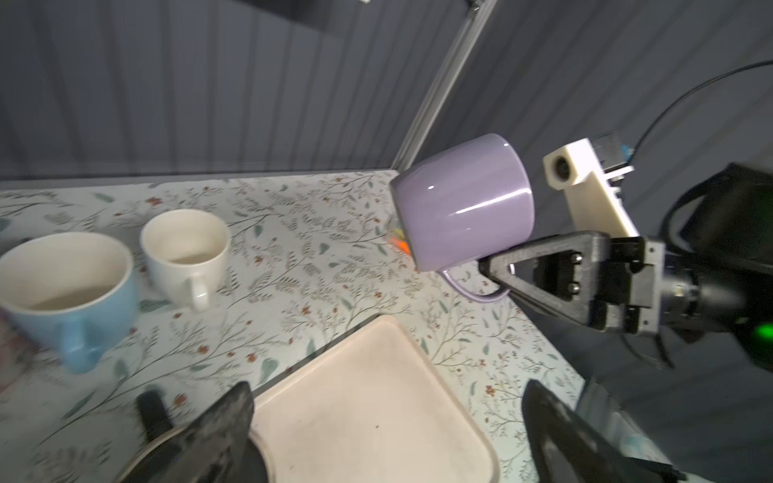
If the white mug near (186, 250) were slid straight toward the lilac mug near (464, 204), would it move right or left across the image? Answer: Right
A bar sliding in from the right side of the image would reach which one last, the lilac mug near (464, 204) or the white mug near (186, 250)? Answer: The white mug
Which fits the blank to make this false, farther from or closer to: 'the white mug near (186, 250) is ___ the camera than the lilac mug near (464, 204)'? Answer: Closer to
